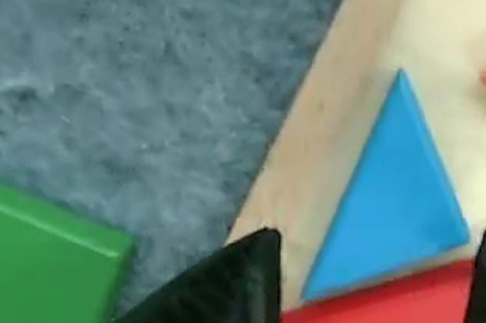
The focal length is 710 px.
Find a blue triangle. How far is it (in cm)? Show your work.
Position in the image: (397, 218)
Edge pixels: (348, 182), (467, 234)
Apparent size = √((467 - 348)² + (234 - 182)²) = 130 px
Actual size ≈ 2.4 cm
Distance = focal length × actual size / apparent size = 710 × 2.4 / 130 = 13.1 cm
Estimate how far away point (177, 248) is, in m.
0.14
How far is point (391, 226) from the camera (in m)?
0.13
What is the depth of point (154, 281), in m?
0.15
